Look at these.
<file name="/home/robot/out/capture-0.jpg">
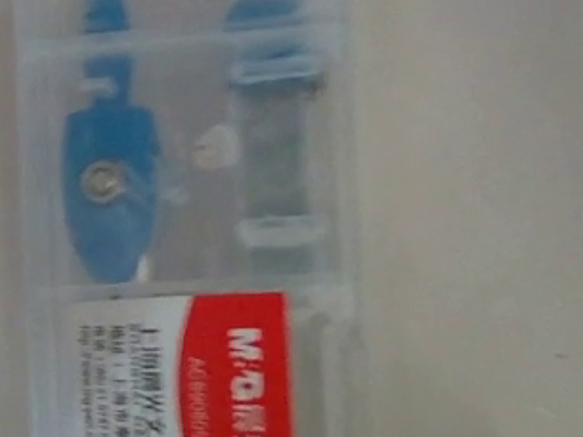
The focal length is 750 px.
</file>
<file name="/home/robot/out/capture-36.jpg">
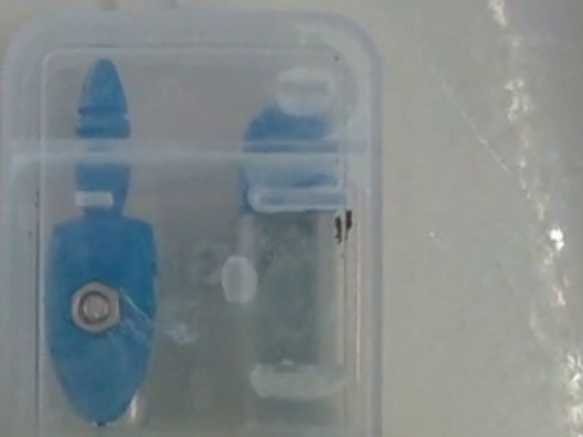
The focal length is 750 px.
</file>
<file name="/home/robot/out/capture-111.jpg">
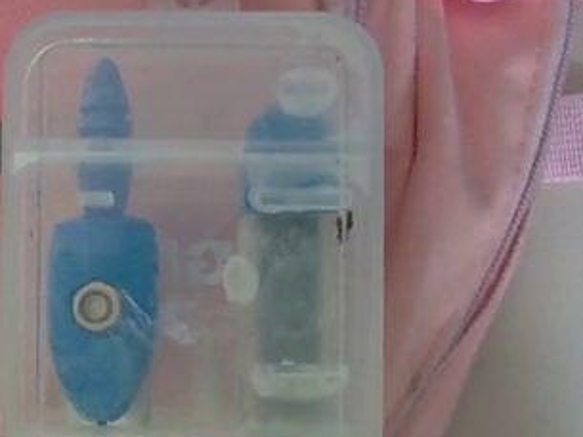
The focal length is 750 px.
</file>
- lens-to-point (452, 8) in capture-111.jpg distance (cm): 19.8
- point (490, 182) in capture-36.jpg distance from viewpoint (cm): 10.2
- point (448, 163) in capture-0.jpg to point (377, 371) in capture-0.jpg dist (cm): 3.0
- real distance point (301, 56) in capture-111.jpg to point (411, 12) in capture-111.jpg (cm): 9.4
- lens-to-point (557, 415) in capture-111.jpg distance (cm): 22.7
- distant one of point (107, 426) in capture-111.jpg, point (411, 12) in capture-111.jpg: point (411, 12) in capture-111.jpg
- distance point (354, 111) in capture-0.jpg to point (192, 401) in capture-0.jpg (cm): 4.5
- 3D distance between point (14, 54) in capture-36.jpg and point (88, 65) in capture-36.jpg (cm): 1.0
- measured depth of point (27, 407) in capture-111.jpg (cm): 8.5
